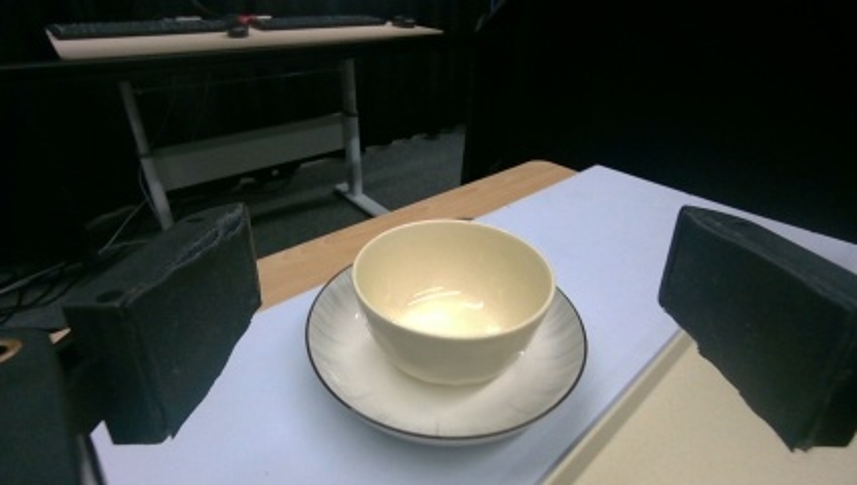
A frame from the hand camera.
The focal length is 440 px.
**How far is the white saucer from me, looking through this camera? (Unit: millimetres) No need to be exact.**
256

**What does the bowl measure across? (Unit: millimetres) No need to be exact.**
116

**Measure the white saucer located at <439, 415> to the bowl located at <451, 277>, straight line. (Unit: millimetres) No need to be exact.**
104

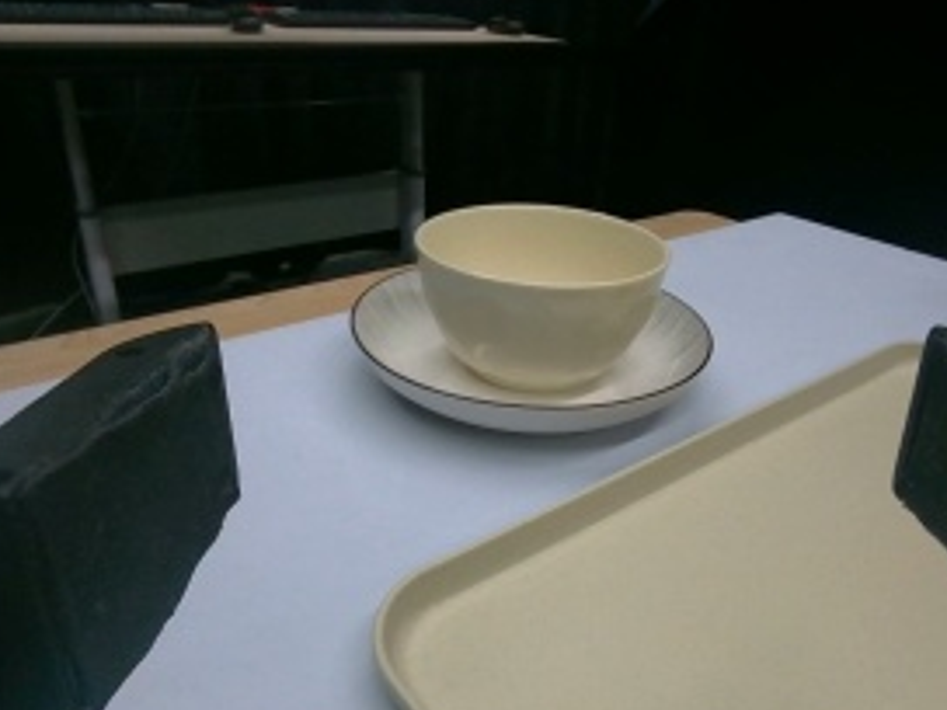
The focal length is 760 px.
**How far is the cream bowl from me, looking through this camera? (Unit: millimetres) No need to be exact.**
318

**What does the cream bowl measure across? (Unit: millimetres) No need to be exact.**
104

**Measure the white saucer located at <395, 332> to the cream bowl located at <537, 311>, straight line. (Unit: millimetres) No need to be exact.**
113

